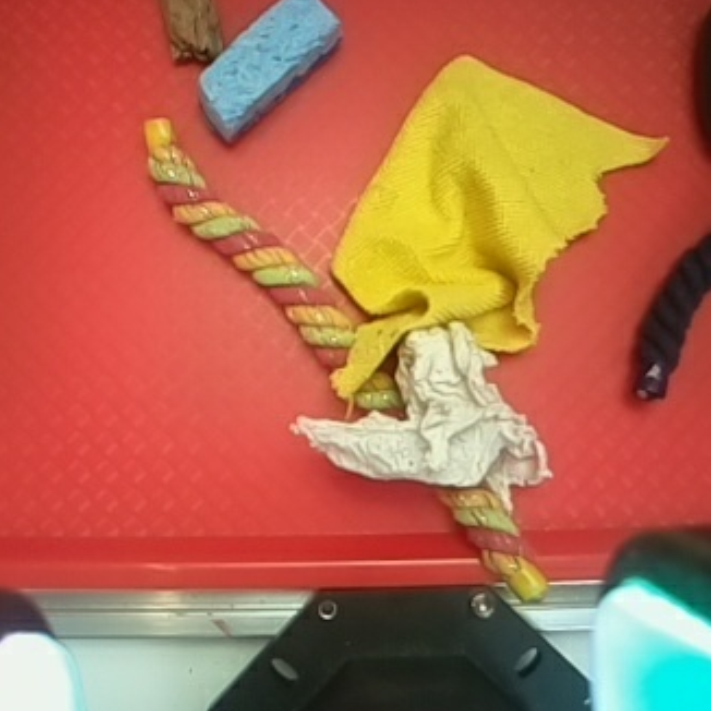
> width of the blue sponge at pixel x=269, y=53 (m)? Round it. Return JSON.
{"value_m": 0.03}
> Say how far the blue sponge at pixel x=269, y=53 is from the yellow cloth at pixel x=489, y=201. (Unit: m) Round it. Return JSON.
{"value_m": 0.11}
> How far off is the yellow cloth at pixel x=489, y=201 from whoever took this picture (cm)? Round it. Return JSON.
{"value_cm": 27}
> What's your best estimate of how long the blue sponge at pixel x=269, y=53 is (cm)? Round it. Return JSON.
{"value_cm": 7}
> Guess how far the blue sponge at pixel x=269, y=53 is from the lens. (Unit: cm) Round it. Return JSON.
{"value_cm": 28}
